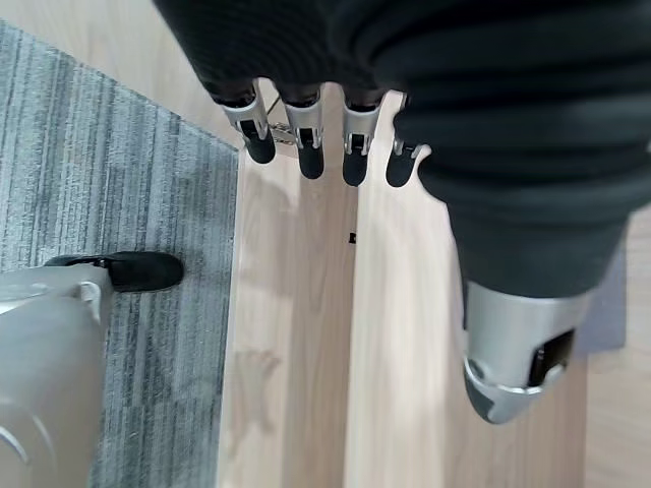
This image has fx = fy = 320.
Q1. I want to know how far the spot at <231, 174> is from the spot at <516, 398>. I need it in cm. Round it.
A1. ~65 centimetres.

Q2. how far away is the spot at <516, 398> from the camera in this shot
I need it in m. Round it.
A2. ~0.08 metres.

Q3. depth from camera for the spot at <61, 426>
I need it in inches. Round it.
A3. ~8 inches.

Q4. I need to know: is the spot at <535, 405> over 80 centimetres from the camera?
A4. No.

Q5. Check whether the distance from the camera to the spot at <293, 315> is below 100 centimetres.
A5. Yes.

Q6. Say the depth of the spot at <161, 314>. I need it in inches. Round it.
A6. ~23 inches.

